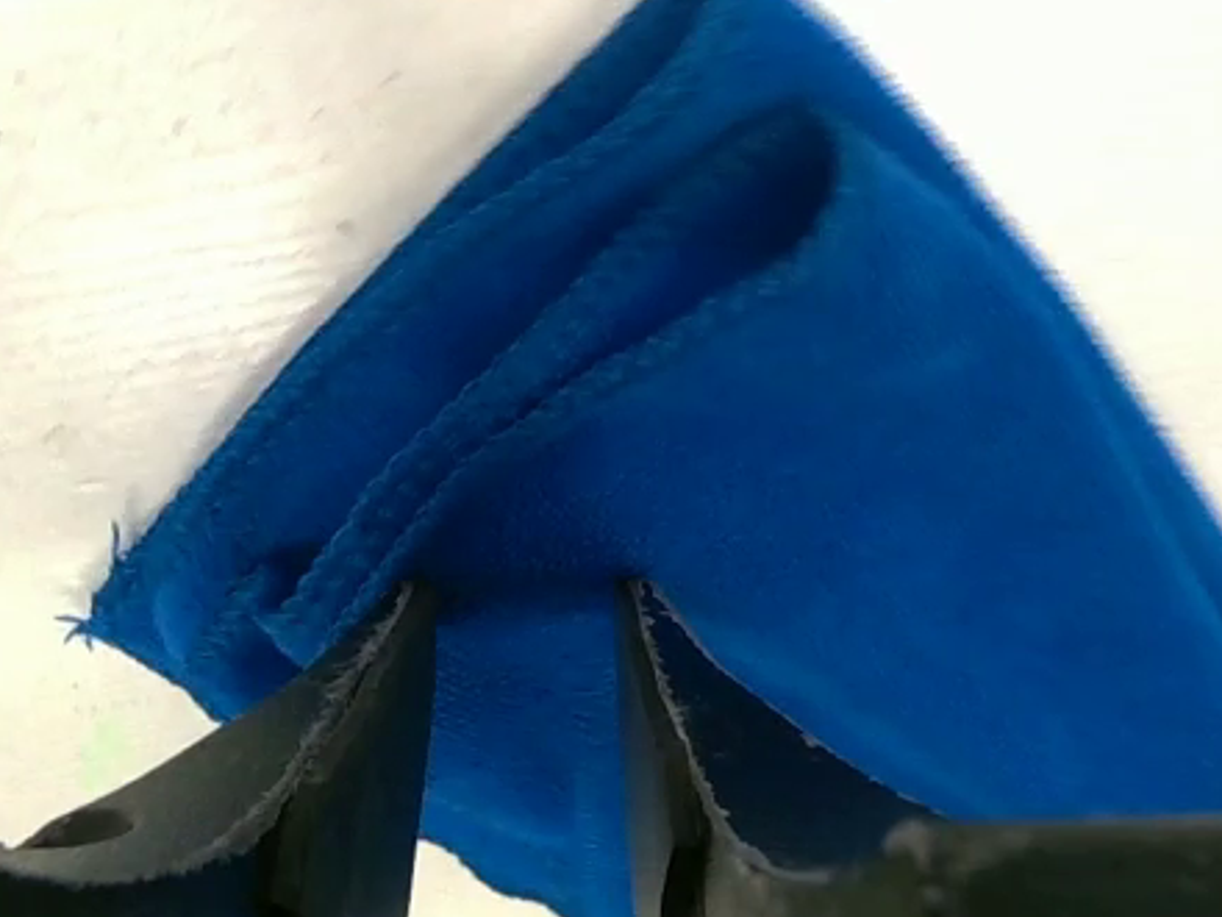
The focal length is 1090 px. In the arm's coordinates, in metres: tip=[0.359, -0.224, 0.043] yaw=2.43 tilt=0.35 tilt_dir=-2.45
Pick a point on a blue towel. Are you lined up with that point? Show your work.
Blue towel: at (720, 345)
Spot straight below the gripper: (525, 541)
Error right in the image ~ 0.026 m
Error up in the image ~ 0.031 m
Image right, in the arm's axes = (cos(yaw), sin(yaw)) = (cos(2.43), sin(2.43)) = (-0.757, 0.653)
Image up, in the arm's axes = (-sin(yaw), cos(yaw)) = (-0.653, -0.757)
Move = error right * image right + error up * image up = 0.026 * (-0.757, 0.653) + 0.031 * (-0.653, -0.757) = (-0.040, -0.006) m
New position = tip + move = (0.359, -0.224) + (-0.040, -0.006) = (0.319, -0.230) m
Distance to move = sqrt((-0.040)**2 + (-0.006)**2) = 0.040 m
Lined up (within 0.02 m)? 0.040 >= 0.02, so no
